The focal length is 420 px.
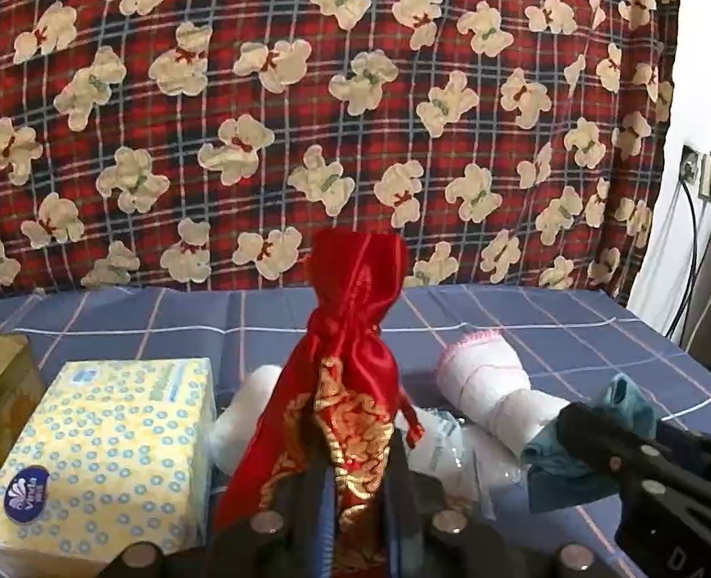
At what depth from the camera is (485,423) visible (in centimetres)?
21.5

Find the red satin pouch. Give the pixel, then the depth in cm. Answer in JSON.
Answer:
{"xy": [347, 389], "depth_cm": 10.8}

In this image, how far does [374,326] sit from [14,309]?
0.435m

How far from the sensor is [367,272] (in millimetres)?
124

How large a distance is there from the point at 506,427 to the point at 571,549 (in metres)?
0.148

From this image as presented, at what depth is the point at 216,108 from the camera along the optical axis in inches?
14.25

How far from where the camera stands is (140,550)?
0.198 feet

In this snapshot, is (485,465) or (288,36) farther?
(288,36)

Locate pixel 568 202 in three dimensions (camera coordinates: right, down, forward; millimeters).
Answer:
(296, -128, 517)

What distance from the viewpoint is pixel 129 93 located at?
0.324 metres

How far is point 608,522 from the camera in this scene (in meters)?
0.178

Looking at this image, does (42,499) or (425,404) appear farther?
(425,404)

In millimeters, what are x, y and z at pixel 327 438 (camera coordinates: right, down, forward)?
(-7, 37, 99)

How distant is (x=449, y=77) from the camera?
423 mm

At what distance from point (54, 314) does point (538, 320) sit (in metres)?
0.534

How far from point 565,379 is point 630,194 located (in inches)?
14.36

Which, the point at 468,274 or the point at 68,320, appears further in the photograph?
the point at 468,274

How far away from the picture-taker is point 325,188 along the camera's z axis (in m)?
0.439
